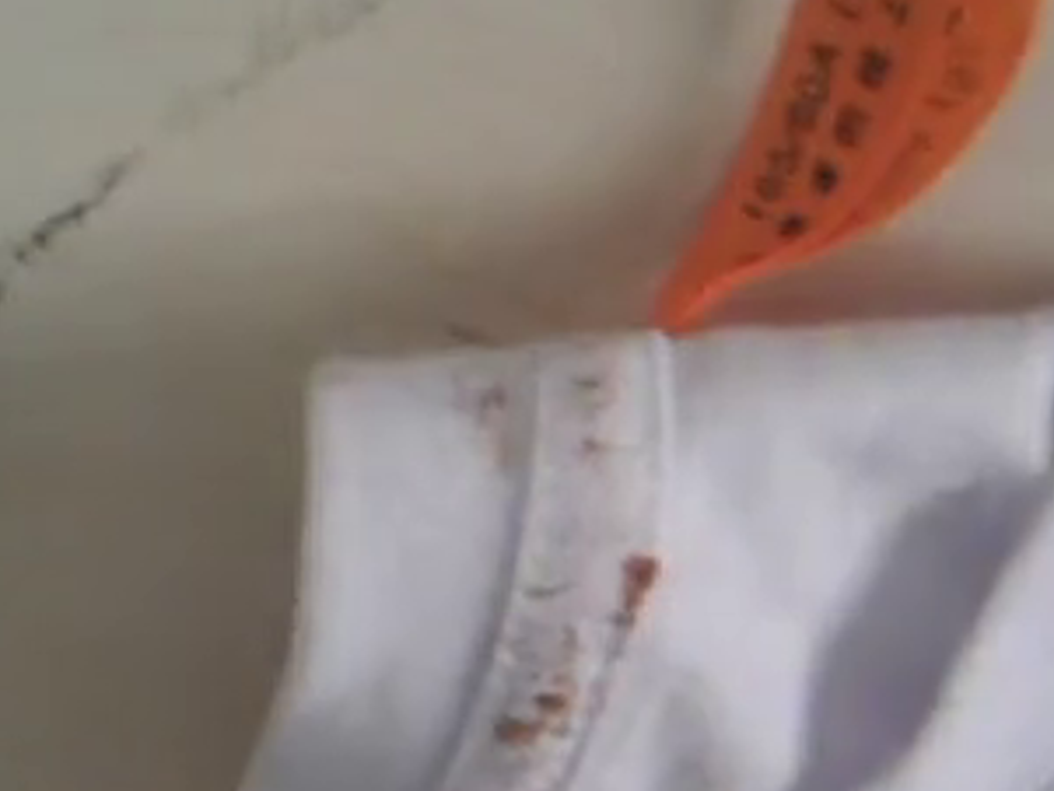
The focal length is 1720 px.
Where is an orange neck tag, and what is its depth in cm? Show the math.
Position in the image: (831, 103)
Edge pixels: (775, 73), (958, 152)
Apparent span = sqrt((958 - 775)^2 + (152 - 73)^2) = 199 px
Physical span ≈ 1.7 cm
Distance = focal length * physical span / apparent span = 1720 * 1.7 / 199 = 14.7 cm
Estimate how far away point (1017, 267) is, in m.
0.161
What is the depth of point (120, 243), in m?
0.161
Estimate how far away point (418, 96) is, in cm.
15.7
